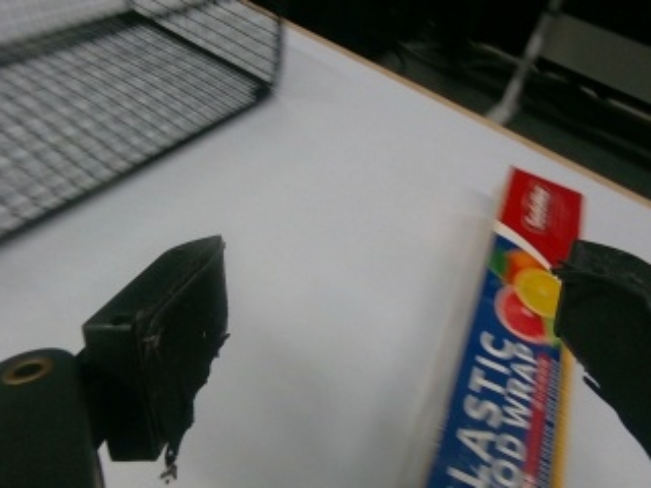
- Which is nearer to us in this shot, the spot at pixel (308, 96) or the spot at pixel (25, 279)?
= spot at pixel (25, 279)
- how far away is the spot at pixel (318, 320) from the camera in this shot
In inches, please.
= 10.4
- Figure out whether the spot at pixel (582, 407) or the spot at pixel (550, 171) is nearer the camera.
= spot at pixel (582, 407)
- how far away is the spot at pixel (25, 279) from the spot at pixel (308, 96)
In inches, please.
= 10.8
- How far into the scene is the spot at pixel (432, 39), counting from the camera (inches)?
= 71.9
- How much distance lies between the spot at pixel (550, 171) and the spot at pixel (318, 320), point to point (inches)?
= 10.7
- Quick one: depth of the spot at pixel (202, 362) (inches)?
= 3.2
